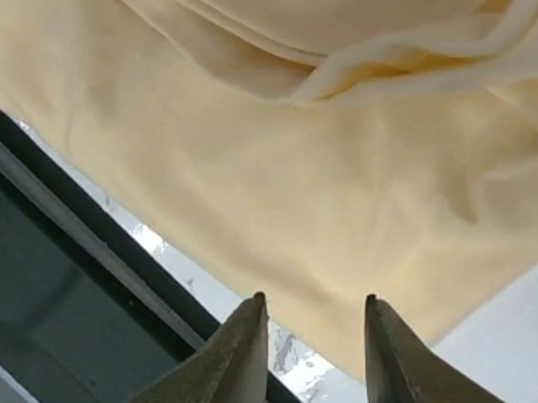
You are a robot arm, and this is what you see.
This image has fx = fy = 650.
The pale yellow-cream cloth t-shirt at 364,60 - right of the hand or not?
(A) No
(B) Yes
(B)
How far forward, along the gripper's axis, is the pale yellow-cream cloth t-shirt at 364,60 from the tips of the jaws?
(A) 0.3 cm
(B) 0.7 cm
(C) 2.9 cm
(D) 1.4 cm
(C)
